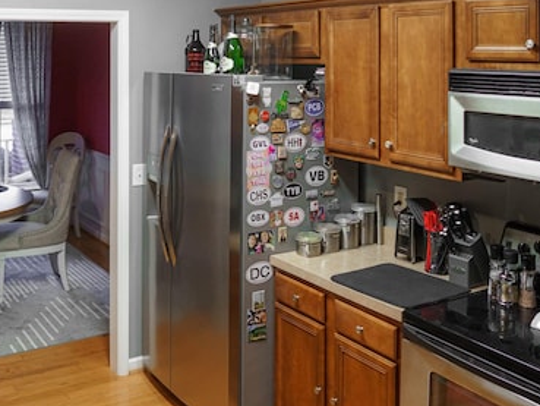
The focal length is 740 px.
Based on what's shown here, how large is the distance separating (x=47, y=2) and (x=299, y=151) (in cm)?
150

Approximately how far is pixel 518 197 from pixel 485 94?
0.56 metres

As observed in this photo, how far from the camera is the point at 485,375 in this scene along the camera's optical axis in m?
2.34

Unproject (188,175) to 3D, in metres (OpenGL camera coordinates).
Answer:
(-0.40, 0.13, -3.59)

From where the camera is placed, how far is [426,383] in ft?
8.47

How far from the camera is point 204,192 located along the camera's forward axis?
349 centimetres

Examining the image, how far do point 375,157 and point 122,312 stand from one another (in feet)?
5.92

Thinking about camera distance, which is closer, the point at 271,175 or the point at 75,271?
the point at 271,175

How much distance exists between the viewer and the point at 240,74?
363cm

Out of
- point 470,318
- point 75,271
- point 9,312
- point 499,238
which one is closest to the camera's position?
point 470,318

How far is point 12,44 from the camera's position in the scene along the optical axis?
271 inches

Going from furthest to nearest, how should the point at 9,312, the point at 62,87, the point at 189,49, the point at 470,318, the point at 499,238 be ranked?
1. the point at 62,87
2. the point at 9,312
3. the point at 189,49
4. the point at 499,238
5. the point at 470,318

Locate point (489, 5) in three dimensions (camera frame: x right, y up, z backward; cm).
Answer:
(74, 67, -260)

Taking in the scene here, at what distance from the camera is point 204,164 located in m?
3.47

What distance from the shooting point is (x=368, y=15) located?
3107mm

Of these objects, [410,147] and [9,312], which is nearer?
[410,147]

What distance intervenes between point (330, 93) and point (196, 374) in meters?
1.50

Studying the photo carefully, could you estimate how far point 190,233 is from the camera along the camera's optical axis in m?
3.61

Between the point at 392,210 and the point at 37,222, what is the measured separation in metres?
3.30

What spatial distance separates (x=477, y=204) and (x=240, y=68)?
51.6 inches

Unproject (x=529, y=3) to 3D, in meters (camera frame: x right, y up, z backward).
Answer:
(0.83, 0.64, -2.46)

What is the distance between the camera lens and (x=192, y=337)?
3660 millimetres

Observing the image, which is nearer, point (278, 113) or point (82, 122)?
point (278, 113)
